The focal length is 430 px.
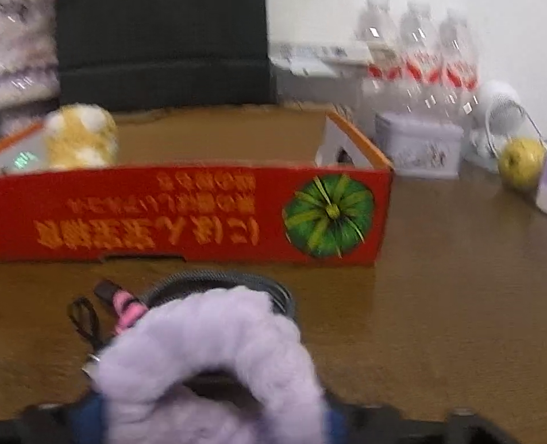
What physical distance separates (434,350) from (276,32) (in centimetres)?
48.2

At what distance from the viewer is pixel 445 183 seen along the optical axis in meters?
0.476

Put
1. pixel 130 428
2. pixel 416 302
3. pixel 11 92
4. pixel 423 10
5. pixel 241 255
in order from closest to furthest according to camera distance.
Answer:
pixel 130 428 → pixel 416 302 → pixel 241 255 → pixel 11 92 → pixel 423 10

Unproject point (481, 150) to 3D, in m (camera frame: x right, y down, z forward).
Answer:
(0.313, -0.116, 0.583)

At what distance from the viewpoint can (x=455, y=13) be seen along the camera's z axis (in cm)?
51.9

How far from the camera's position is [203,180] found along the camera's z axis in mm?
254

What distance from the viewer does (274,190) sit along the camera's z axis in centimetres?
25.9

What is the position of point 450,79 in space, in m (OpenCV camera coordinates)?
(0.249, -0.203, 0.536)

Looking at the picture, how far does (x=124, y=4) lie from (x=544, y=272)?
0.497 metres

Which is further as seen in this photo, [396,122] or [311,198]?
[396,122]

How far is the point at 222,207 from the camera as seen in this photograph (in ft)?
0.860

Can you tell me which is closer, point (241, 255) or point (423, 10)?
point (241, 255)

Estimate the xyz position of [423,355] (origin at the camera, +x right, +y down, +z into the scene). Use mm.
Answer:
(81, 67, 208)

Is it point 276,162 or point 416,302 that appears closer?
point 416,302

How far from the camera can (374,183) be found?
26.0 centimetres

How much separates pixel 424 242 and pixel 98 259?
0.817 feet

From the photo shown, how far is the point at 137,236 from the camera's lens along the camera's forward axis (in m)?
0.268

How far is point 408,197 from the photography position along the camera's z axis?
16.74 inches

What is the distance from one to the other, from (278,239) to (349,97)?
286 mm

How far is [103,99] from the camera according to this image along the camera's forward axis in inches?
18.20

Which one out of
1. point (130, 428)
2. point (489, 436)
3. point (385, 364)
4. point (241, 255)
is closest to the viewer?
point (489, 436)

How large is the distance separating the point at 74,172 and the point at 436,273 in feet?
0.824

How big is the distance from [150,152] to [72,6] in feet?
0.684
